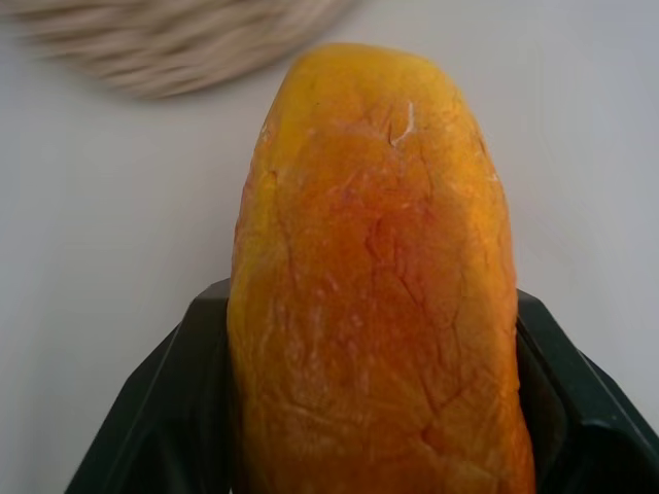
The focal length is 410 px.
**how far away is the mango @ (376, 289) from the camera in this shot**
About 56 mm

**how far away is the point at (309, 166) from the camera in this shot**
About 62 mm

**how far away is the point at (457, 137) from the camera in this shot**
About 64 mm

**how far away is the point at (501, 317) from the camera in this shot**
About 59 mm

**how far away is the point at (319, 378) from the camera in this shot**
About 55 mm

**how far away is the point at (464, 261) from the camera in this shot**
About 57 mm

